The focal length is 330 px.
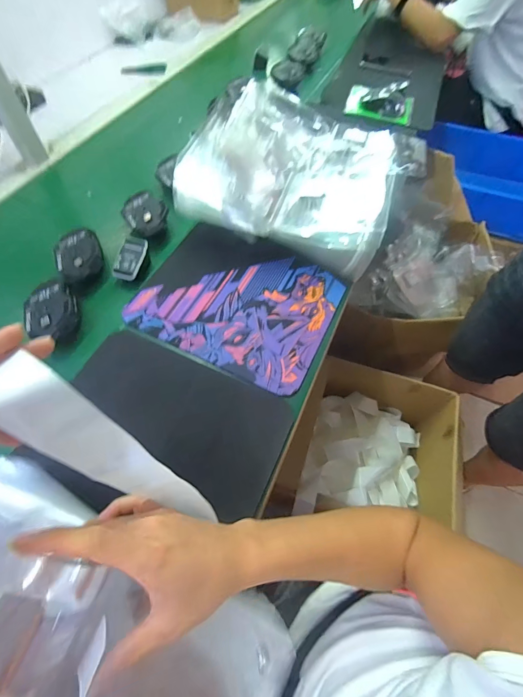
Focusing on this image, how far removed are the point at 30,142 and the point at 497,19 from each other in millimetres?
1322

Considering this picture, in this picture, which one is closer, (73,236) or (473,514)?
(73,236)

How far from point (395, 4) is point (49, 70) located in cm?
107.2

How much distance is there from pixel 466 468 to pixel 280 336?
0.74 meters

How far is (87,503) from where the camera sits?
0.34 meters

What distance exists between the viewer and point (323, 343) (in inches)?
19.77

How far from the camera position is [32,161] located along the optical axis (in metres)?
0.69

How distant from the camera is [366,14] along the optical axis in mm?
1136

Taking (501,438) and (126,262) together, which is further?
(501,438)

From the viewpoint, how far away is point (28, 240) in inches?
28.15

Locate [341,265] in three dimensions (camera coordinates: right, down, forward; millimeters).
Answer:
(137, -142, 564)

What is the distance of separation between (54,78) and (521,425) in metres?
1.47

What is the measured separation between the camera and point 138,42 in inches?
41.70

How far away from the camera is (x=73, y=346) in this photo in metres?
0.49

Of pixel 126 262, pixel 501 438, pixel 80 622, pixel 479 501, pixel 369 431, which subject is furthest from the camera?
pixel 479 501

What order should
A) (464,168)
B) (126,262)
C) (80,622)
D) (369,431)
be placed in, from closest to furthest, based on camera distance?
(80,622), (126,262), (369,431), (464,168)

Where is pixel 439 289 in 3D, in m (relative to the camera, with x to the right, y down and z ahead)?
(0.475, -0.159, 0.882)

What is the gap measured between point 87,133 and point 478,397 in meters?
1.41

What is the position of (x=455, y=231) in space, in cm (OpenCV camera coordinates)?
(60.7, -36.9, 103.5)

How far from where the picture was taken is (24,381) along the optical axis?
0.20m

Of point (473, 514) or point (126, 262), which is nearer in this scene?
point (126, 262)

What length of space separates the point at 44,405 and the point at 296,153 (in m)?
0.62

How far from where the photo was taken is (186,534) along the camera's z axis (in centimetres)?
26.1
